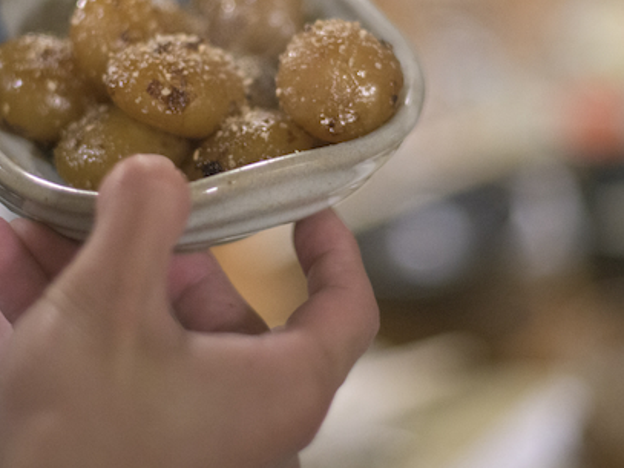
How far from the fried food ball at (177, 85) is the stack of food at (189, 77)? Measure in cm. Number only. 0.5
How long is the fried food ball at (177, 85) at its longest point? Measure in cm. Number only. 3.7
